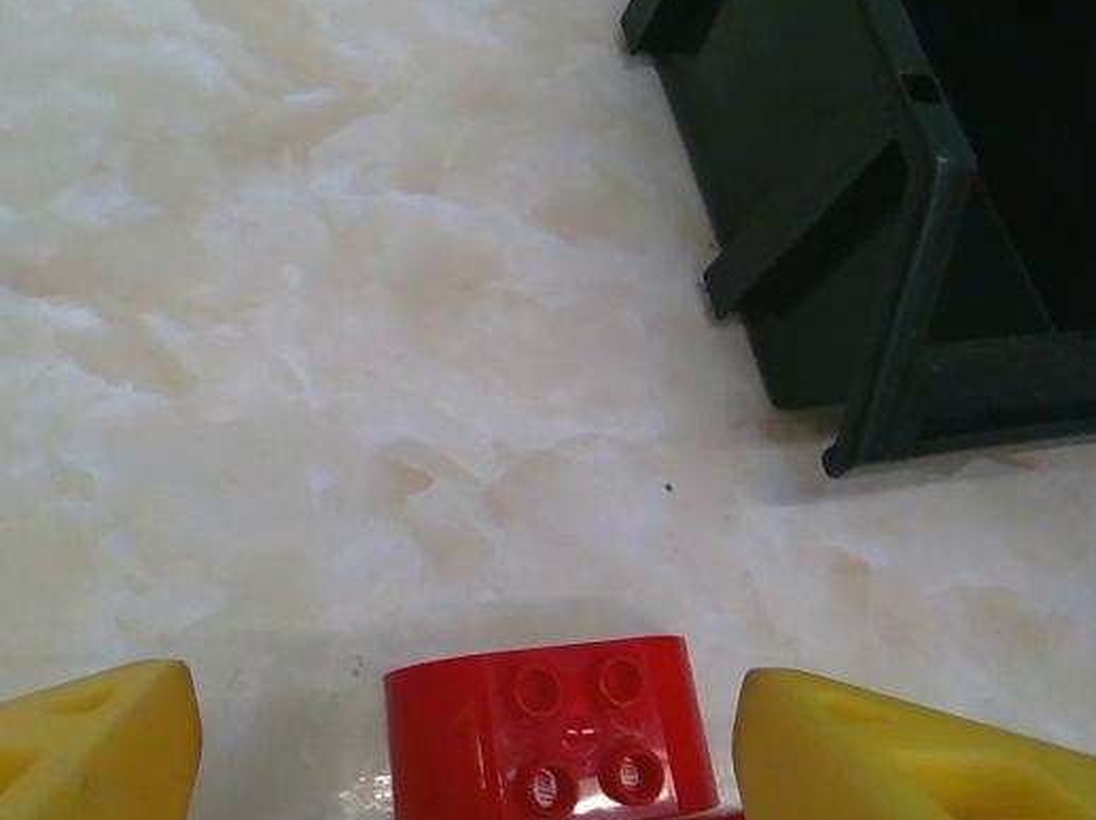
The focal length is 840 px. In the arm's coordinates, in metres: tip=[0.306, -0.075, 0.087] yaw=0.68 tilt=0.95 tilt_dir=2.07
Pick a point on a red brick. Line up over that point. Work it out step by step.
Red brick: at (550, 736)
Spot straight below the gripper: (370, 753)
Offset right in the picture ~ 0.028 m
Offset up in the picture ~ 0.002 m
Picture right, in the arm's axes = (cos(yaw), sin(yaw)) = (cos(0.68), sin(0.68)) = (0.778, 0.629)
Picture up, in the arm's axes = (-sin(yaw), cos(yaw)) = (-0.629, 0.778)
Move = offset right * picture right + offset up * picture up = 0.028 * (0.778, 0.629) + 0.002 * (-0.629, 0.778) = (0.021, 0.019) m
Target = tip + move = (0.306, -0.075) + (0.021, 0.019) = (0.327, -0.056) m
Distance to move = sqrt(0.021**2 + 0.019**2) = 0.028 m
Lined up to begin with (within 0.02 m)? 0.028 >= 0.02, so no
